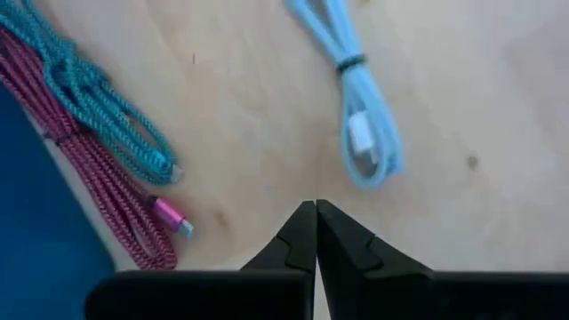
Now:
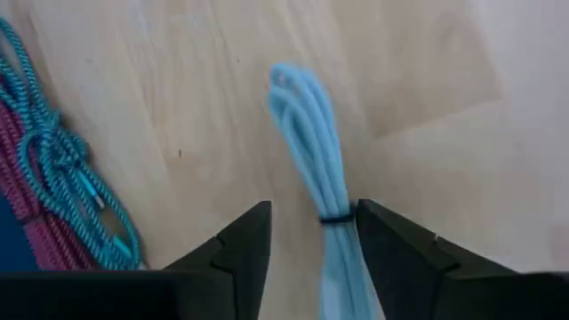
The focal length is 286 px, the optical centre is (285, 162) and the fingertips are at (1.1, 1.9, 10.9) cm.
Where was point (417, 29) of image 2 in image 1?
out of view
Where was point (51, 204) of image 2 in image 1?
[84, 117]
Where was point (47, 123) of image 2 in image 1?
[65, 52]
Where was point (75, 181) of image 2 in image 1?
[100, 97]
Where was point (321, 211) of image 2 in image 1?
[338, 57]
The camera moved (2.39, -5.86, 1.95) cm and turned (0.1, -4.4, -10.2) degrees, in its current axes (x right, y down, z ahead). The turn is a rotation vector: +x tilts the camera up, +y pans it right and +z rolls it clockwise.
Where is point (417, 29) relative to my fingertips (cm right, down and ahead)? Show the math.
In image 1: out of view, so can't triangulate
Estimated depth ≈ 11.2 cm
Right of the camera = (x - centre x) * depth / focal length = (417 - 285) * 11.2 / 286 = 5.2 cm
Down from the camera = (y - centre y) * depth / focal length = (29 - 162) * 11.2 / 286 = -5.2 cm
Offset = (right, down, depth) - fingertips = (5.2, -5.2, 11.2) - (1.1, 1.9, 10.9) = (4.1, -7.1, 0.3) cm
Between the fingers? no
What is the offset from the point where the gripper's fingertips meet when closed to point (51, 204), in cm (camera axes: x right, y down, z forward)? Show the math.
In image 1: (84, 117)
Lens distortion: small
With the camera's turn undone = (84, 117) rotated by (-0.1, 4.4, 10.2) degrees = (125, 88)
Disparity in y = 88 - 204 = -116 px
Pixels from centre = 88 - 162 = -74 px
Depth = (focal length * move down - pixels from centre * move ahead) / disparity = (286 * (-5.86) - (-74) * 1.95) / (-116) = (-1675.96 - (-144.3)) / (-116) = -1531.66 / (-116) = 13.2 cm
Right of the camera ≈ -11.0 cm
Down from the camera ≈ 2.0 cm
Offset = (right, down, depth) - fingertips = (-11.0, 2.0, 13.2) - (1.1, 1.9, 10.9) = (-12.1, 0.1, 2.3) cm
Between the fingers? no
